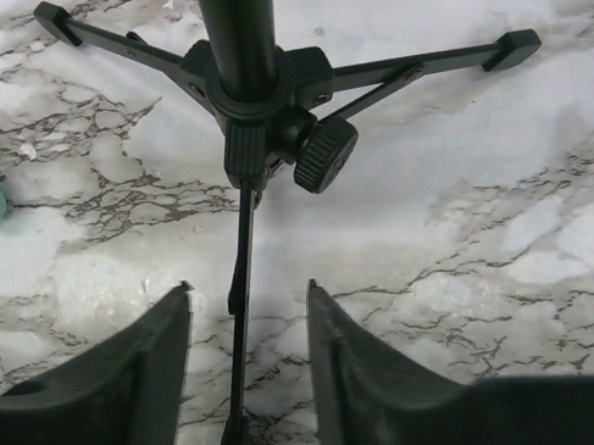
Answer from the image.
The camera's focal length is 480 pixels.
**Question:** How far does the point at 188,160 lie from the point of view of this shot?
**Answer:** 190 mm

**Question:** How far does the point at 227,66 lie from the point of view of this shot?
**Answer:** 106 mm

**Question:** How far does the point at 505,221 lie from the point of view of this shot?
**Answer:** 186 mm

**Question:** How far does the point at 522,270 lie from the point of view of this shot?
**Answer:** 183 mm

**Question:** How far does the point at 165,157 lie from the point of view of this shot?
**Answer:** 191 mm

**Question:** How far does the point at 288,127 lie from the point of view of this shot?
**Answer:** 126 mm

